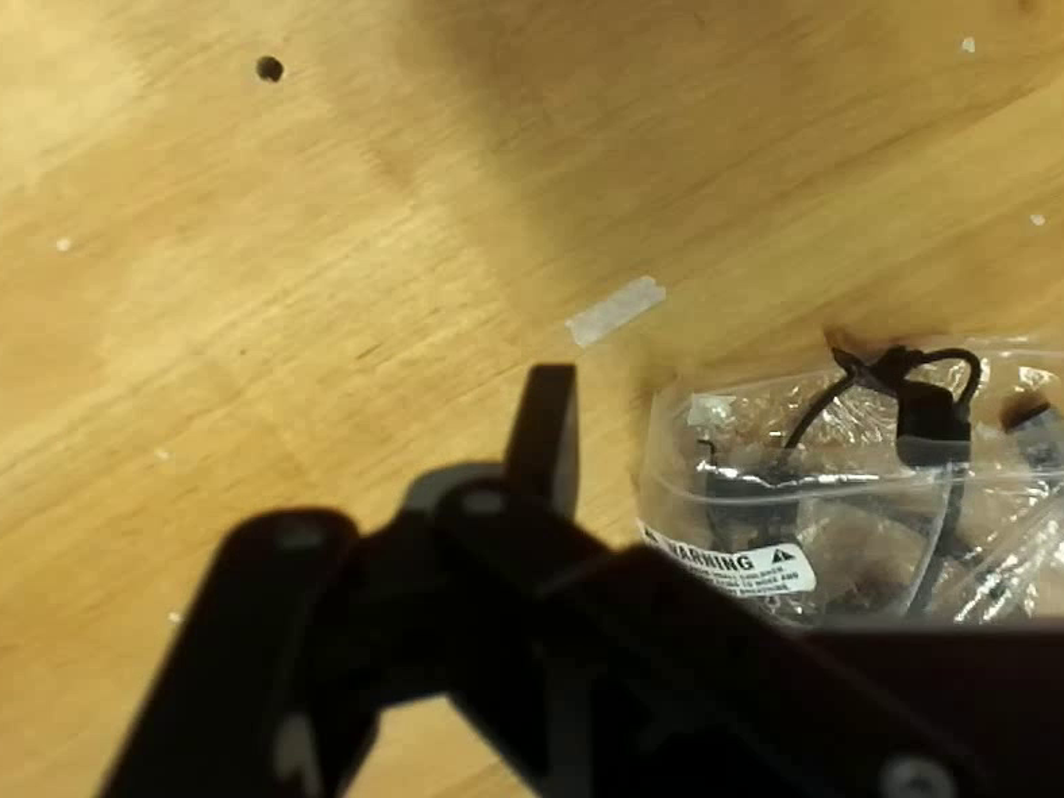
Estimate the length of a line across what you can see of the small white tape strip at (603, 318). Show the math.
Real size ≈ 4.1 cm
Edge pixels: (569, 339), (659, 285)
Size in the image = √((659 - 569)² + (339 - 285)²) = 105 px
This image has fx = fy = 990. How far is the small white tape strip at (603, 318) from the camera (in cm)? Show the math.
Distance from the camera = focal length × real size / size in the image = 990 × 4.1 / 105 = 38.7 cm
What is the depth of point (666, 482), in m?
0.405
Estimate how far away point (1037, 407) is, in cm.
41.1
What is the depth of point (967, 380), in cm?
40.5
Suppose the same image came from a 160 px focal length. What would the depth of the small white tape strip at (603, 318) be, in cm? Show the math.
Distance from the camera = focal length × real size / size in the image = 160 × 4.1 / 105 = 6.2 cm
